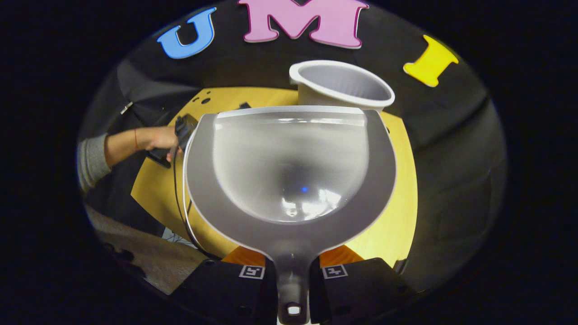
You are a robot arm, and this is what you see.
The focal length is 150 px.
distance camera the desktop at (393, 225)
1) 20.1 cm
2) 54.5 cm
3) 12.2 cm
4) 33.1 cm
4)
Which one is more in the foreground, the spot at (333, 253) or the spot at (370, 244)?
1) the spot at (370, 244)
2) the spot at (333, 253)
2)
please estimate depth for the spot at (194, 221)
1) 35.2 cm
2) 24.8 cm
1)
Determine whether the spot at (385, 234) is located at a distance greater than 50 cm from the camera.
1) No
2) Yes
1)
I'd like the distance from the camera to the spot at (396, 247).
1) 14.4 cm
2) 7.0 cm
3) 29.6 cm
3)
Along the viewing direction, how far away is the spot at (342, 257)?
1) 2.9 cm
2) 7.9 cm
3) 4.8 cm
2)
